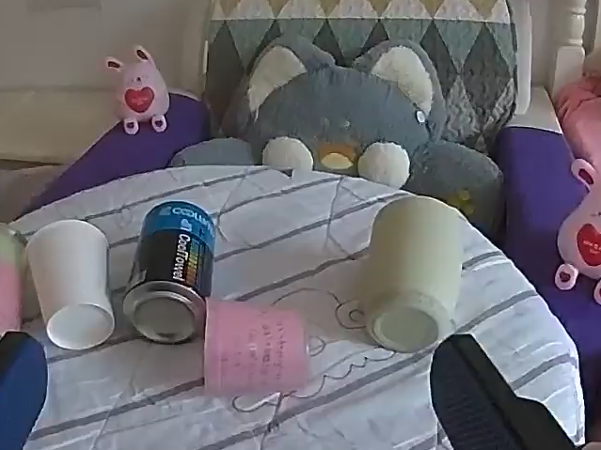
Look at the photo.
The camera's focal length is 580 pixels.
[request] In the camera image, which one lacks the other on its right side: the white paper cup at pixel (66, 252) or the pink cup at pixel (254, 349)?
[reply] the pink cup
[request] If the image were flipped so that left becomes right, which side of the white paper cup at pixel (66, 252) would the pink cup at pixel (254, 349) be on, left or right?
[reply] left
